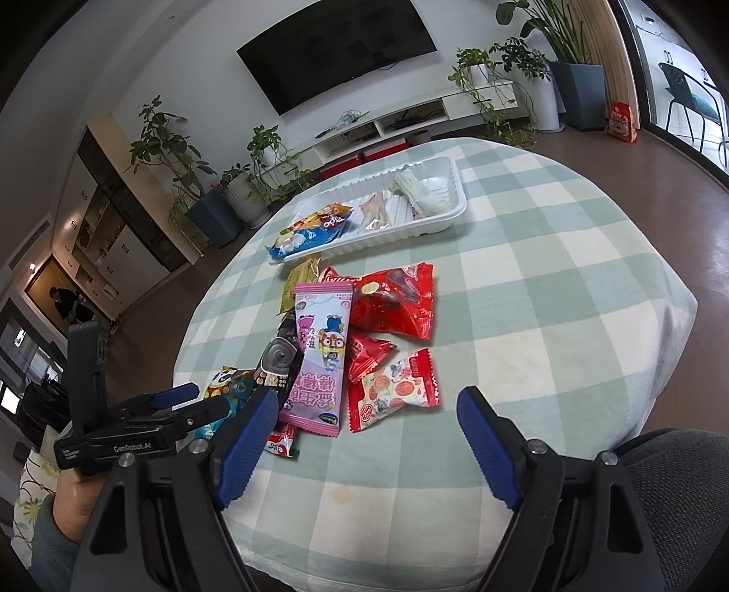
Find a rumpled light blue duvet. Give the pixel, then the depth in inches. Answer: not in the image
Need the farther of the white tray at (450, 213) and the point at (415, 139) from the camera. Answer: the point at (415, 139)
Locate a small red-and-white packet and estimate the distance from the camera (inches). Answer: (393, 392), 7.1 in
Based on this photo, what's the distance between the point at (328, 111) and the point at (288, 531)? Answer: 95.6 in
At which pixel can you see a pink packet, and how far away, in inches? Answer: (321, 355), 7.9 in
